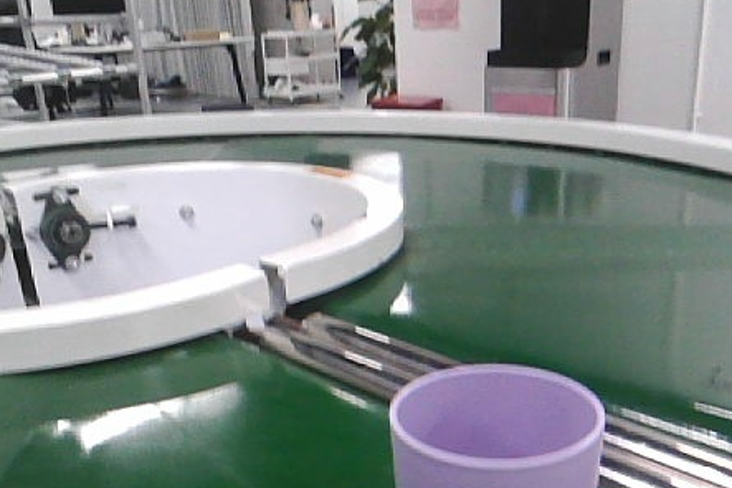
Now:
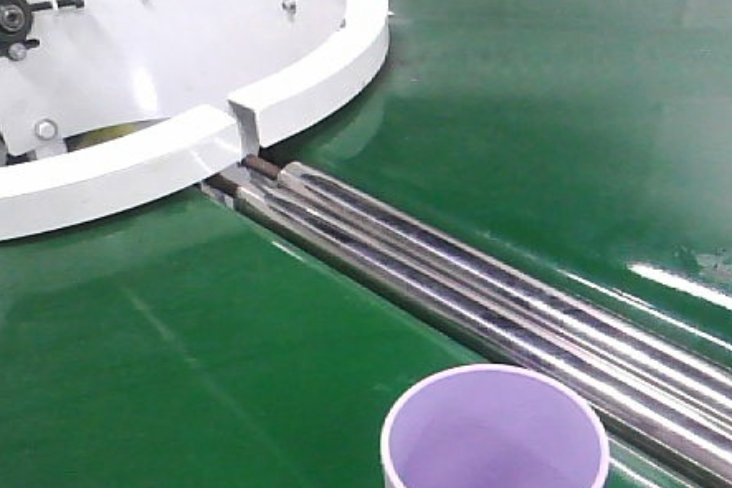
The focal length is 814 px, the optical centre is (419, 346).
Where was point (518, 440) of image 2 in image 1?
[525, 456]
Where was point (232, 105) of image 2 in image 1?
[261, 264]
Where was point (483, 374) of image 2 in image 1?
[485, 376]
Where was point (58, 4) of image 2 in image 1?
[114, 224]
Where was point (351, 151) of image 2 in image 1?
[369, 309]
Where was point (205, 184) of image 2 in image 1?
[232, 334]
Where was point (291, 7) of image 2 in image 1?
[319, 223]
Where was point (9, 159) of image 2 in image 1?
hidden
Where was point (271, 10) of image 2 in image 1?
[301, 227]
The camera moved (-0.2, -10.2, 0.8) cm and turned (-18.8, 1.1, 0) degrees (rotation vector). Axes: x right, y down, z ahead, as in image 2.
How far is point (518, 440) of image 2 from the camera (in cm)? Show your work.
Same point in image 1: (525, 456)
Lens distortion: small
Corrected for the turn = (525, 456) rotated by (18.8, -1.1, 0) degrees = (510, 186)
Disparity in y = 186 - 440 = -254 px
Pixels from centre = 186 - 346 = -160 px
Depth = (focal length · move down - pixels from centre · move ahead) / disparity = (814 · (-10.2) - (-160) · 0.8) / (-254) = (-8302.8 - (-128)) / (-254) = -8174.8 / (-254) = 32.2 cm
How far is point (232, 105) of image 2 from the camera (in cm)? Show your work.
Same point in image 1: (261, 264)
Lens distortion: small
Corrected for the turn = (261, 264) rotated by (18.8, -1.1, 0) degrees = (229, -27)
Disparity in y = -27 - 105 = -132 px
Pixels from centre = -27 - 346 = -373 px
Depth = (focal length · move down - pixels from centre · move ahead) / disparity = (814 · (-10.2) - (-373) · 0.8) / (-132) = (-8302.8 - (-298.4)) / (-132) = -8004.4 / (-132) = 60.6 cm
